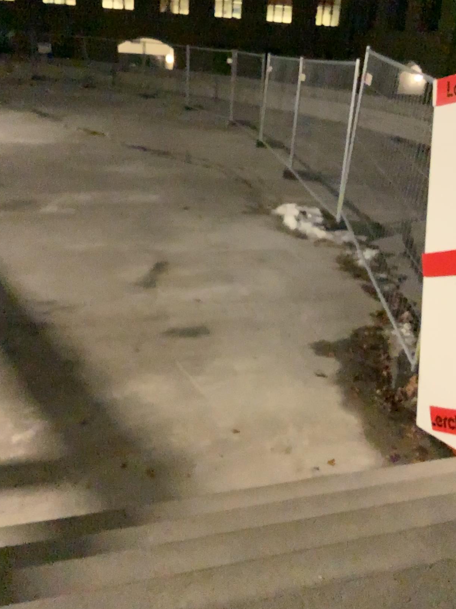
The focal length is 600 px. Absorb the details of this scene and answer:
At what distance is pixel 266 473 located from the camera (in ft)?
10.9

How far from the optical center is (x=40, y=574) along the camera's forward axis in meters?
2.14

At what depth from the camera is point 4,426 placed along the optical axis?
357cm

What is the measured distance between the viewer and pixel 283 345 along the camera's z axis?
4749 mm

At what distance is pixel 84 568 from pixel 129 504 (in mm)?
784

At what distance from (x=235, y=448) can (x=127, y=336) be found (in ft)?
4.90

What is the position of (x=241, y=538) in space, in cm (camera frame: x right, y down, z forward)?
(5, 87, 227)

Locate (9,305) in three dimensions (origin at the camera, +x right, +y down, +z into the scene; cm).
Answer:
(-180, 1, 496)

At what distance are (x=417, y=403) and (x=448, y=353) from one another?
40cm

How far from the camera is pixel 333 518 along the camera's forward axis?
2434mm

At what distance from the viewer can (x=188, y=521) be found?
2532 mm

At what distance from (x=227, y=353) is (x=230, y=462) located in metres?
1.25

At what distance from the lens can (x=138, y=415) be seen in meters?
3.77

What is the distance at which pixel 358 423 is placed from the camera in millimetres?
3833

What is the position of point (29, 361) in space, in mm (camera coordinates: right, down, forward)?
(-1380, 399, 4194)

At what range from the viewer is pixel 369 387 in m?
4.21

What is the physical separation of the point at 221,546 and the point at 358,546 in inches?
18.9
